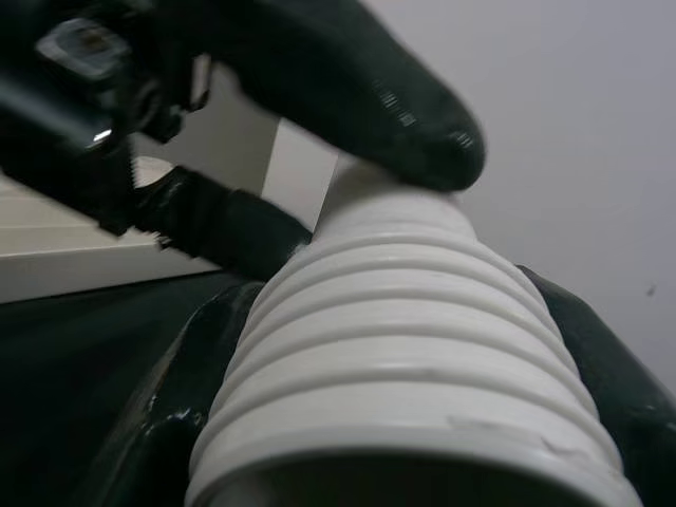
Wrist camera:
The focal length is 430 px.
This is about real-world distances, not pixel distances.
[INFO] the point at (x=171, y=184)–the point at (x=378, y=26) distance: 72 millimeters.
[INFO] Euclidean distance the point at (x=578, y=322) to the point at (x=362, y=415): 40 millimeters.
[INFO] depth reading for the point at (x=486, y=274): 58 millimeters.
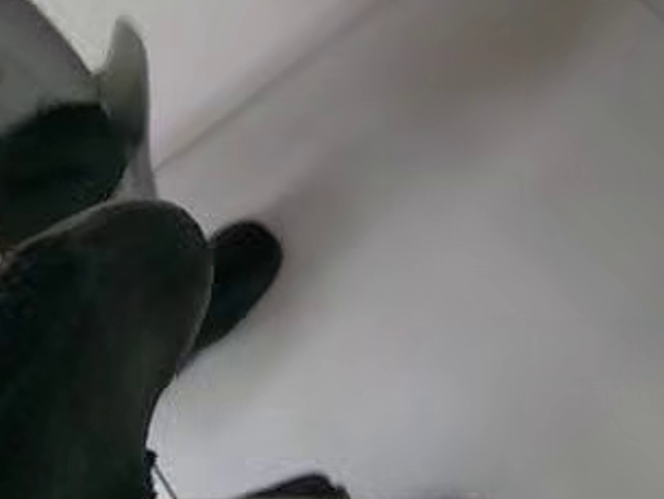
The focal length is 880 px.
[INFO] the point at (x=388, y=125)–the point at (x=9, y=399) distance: 714 millimeters.
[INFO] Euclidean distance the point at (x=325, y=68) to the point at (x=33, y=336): 731 millimeters.
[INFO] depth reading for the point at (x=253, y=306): 718 millimeters.
